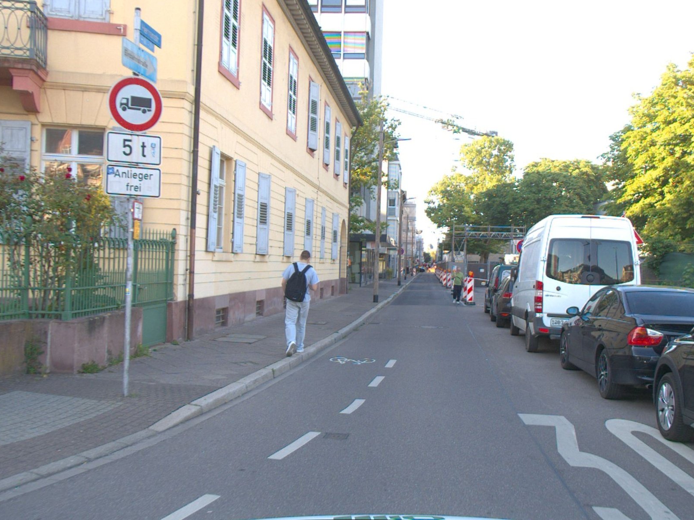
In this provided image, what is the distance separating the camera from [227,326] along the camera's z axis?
1554 cm

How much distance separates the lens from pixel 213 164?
46.3 ft

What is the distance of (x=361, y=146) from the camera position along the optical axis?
41.8 meters

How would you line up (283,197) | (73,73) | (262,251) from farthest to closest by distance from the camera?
(283,197) > (262,251) > (73,73)

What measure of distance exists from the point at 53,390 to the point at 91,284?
2238 mm

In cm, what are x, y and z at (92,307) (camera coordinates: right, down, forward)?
(-348, 61, 959)

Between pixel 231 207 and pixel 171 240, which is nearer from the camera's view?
pixel 171 240

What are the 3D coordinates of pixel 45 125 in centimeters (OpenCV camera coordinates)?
(-533, -226, 1240)

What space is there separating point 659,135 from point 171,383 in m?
46.2

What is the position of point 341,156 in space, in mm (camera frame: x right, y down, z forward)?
(-273, -4880, 34624)

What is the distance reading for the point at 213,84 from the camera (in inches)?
561

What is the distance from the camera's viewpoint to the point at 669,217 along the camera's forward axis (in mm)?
47342

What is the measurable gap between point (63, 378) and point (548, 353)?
339 inches

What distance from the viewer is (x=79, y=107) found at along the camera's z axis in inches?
485

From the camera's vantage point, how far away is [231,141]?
51.3 feet

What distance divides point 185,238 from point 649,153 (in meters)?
42.9

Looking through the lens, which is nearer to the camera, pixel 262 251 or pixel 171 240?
pixel 171 240

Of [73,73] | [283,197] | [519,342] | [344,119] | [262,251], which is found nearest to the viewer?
[73,73]

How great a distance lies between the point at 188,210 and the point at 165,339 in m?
2.31

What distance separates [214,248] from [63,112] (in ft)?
12.6

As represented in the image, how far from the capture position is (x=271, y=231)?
65.2ft

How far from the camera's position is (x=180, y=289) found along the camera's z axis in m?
12.7

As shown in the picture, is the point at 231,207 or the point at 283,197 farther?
the point at 283,197
